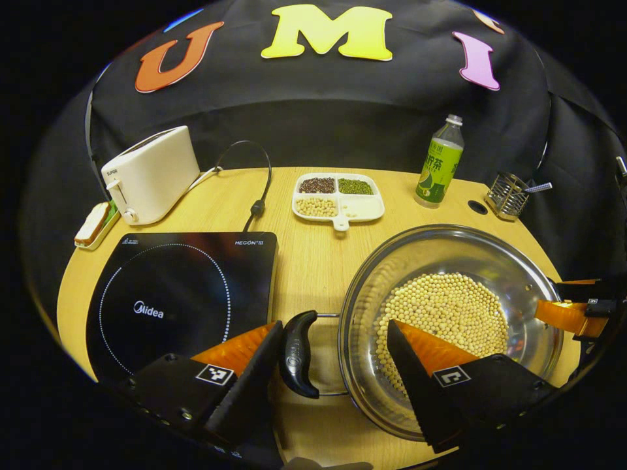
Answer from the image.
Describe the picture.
Two gripper jaws with orange pads reach over a wooden table holding a black Midea cooktop, a metal pan of pale yellow beans, a white toaster, a divided dish of beans and a green-labelled bottle, with colourful letters on a black backdrop behind.

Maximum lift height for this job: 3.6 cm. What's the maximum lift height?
The maximum lift height is 3.6 cm.

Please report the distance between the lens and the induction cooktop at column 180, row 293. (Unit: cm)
About 18.1 cm.

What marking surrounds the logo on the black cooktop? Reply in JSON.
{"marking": "dotted circle", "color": "white"}

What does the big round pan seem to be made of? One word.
Metal

